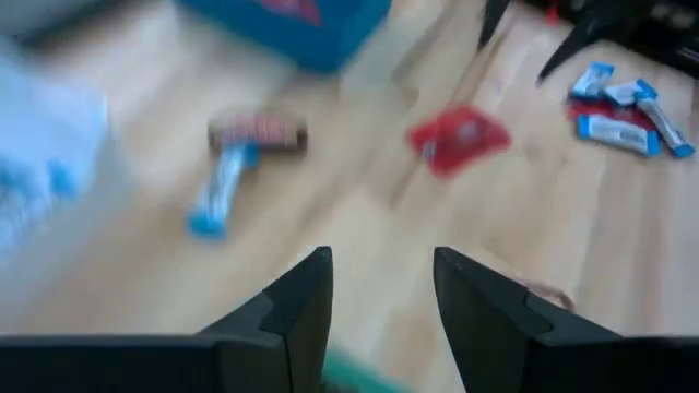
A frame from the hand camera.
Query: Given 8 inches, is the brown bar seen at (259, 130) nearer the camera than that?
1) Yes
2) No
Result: 2)
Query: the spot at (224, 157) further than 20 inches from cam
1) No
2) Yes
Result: 1)
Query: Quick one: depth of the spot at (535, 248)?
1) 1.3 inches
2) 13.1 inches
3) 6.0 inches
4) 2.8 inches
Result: 2)
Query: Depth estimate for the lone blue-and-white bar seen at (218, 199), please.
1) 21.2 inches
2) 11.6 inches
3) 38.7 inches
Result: 2)
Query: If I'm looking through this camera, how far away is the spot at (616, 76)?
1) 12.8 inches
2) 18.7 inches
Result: 2)
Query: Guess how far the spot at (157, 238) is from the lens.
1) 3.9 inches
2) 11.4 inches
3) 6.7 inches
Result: 2)
